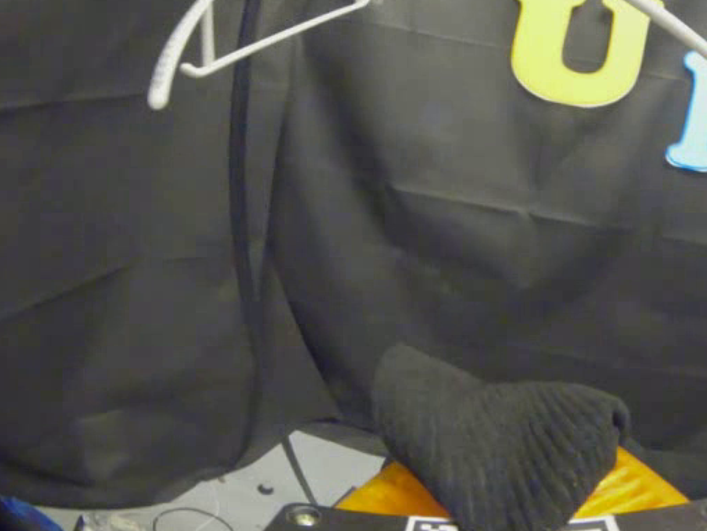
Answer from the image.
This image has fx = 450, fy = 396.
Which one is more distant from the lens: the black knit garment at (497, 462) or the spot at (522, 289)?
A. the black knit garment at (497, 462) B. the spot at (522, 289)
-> B
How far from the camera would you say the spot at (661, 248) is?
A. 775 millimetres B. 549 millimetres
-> B
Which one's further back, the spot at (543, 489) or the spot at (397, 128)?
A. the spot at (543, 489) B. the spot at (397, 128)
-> B
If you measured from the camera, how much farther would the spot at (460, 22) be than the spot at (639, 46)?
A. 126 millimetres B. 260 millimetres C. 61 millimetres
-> A
